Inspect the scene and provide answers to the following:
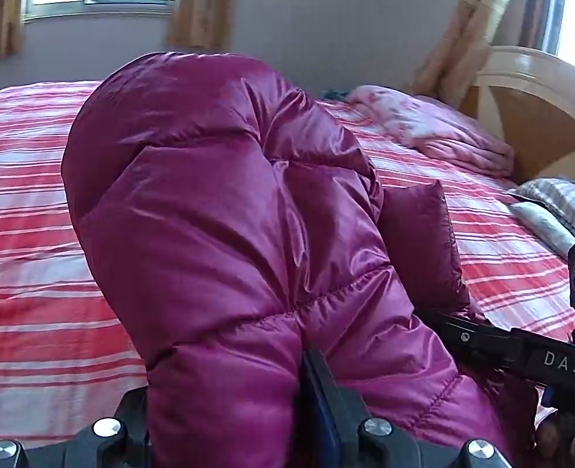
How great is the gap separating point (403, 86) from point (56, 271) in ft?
5.84

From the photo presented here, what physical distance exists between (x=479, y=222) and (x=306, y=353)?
67.4 cm

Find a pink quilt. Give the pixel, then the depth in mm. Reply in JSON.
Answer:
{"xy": [427, 128], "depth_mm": 1065}

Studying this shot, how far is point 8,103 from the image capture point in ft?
2.53

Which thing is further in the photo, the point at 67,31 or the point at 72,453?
the point at 67,31

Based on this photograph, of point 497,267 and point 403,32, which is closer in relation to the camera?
point 497,267

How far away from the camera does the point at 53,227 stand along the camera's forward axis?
13.75 inches

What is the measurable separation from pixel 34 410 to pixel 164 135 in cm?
20.3

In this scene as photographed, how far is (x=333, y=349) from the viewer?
4.84 inches

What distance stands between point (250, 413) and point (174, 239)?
0.05m

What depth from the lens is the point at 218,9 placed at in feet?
5.56

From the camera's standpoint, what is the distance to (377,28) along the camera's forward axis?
2.02m

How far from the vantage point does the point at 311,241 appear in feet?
0.44

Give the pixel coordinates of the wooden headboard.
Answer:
(543, 122)

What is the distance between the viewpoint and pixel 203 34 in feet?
5.70

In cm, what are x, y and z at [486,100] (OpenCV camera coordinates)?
(86.2, -57.9, 128.4)

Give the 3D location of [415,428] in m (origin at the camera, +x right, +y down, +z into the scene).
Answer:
(0.052, 0.072, 0.117)

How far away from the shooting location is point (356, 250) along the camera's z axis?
0.469 feet

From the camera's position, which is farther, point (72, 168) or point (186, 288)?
point (72, 168)
